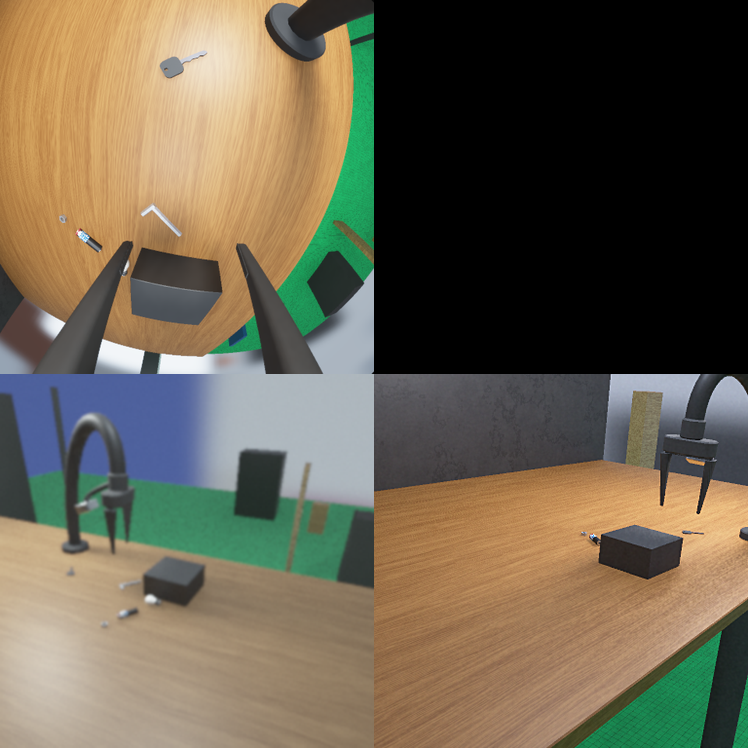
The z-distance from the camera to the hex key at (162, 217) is 21.1 cm.
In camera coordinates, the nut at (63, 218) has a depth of 22.1 cm.
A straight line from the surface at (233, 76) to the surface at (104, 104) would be 15.5 cm long.
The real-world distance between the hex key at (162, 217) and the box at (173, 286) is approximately 9.3 cm.
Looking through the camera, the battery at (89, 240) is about 22.8 cm away.
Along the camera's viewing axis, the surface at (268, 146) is 18.0 cm out.
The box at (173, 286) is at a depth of 18.3 cm.
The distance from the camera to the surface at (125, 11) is 11.7 cm.
